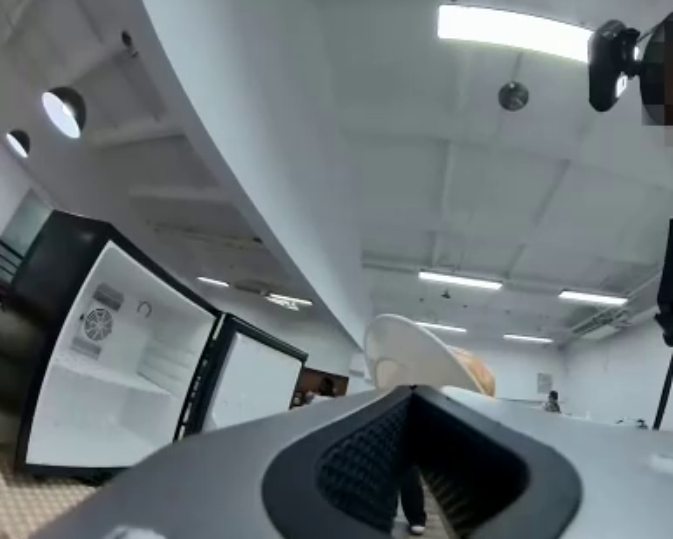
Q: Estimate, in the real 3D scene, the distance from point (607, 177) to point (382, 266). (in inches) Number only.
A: 153.9
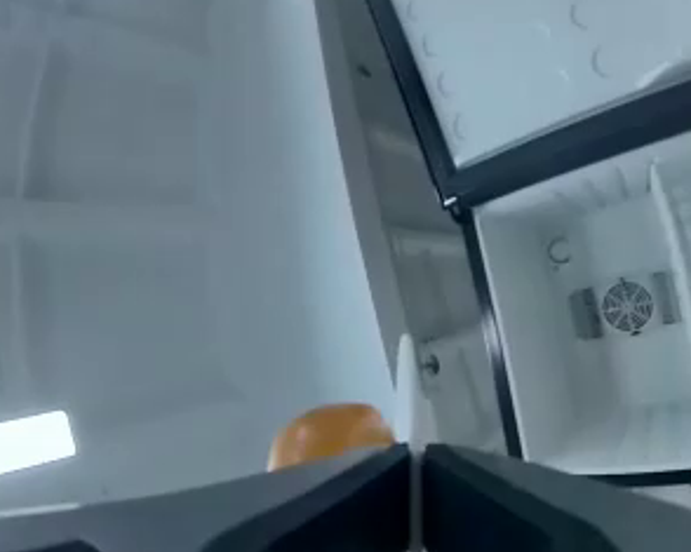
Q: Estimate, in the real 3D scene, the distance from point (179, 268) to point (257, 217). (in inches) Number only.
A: 29.1
